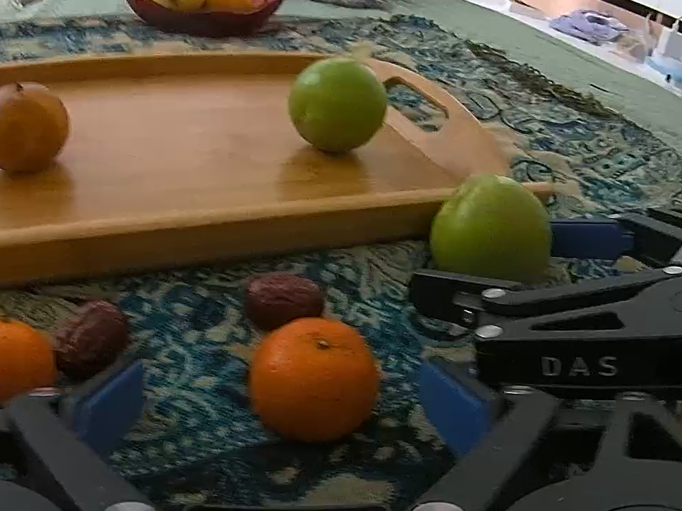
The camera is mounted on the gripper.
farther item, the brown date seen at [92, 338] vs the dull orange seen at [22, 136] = dull orange
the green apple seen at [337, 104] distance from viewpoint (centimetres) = 29.1
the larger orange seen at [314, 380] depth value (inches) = 5.9
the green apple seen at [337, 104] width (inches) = 2.3
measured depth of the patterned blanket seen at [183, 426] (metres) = 0.155
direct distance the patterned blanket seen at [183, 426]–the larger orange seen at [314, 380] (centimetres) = 4.4
